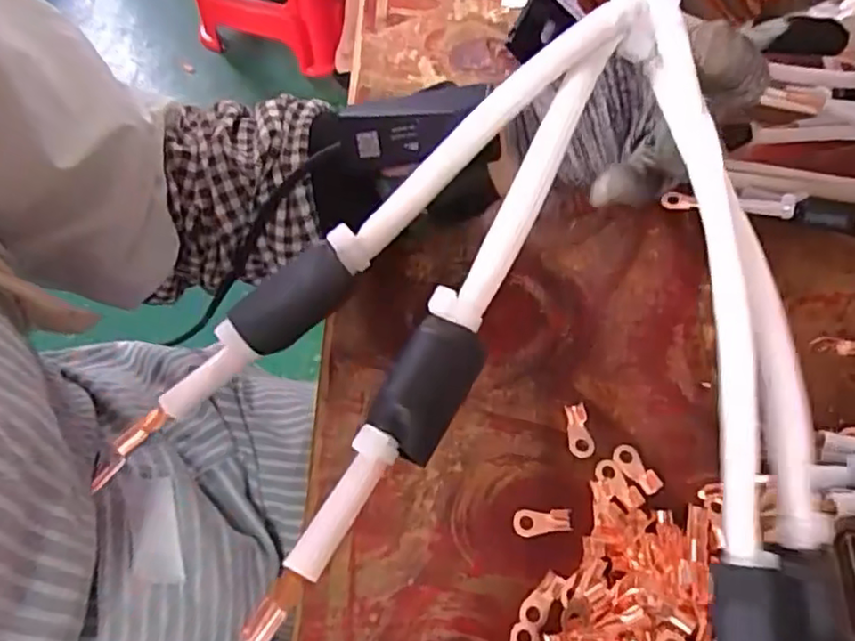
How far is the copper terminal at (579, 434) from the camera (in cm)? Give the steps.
Edge pixels: (572, 404), (584, 459)
True span ≈ 2.7 cm
Span in the image = √((584 - 572)² + (459 - 404)²) = 56 px
Focal length ≈ 630 px
Depth = focal length × true span / span in the image = 630 × 2.7 / 56 = 30.4 cm
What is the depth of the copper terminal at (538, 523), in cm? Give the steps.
Edge pixels: (512, 523), (571, 523)
True span ≈ 2.6 cm
Span in the image = 571 - 512 = 59 px
Depth = focal length × true span / span in the image = 630 × 2.6 / 59 = 27.8 cm
